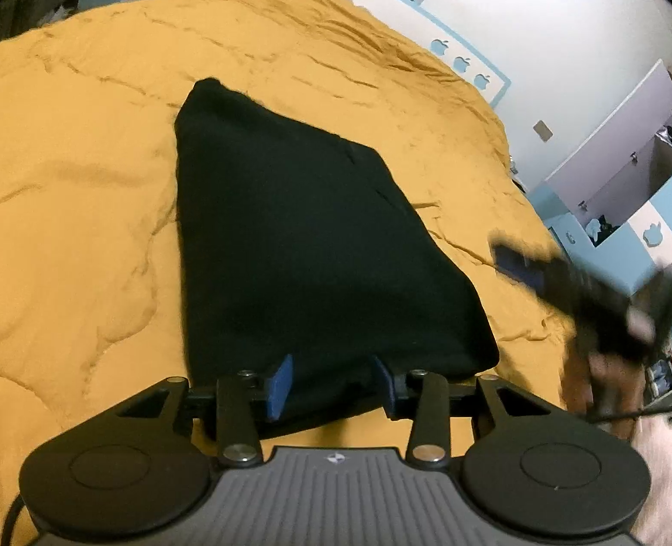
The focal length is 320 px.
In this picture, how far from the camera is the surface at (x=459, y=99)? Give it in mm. About 1499 mm from the camera.
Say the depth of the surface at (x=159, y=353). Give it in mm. 161 mm, roughly.
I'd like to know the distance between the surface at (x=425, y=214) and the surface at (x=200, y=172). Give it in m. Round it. About 0.36 m.
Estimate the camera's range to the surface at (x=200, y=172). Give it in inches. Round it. 10 in or so.
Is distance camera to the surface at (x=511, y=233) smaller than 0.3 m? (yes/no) no
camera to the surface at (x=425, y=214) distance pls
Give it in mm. Close to 496 mm.
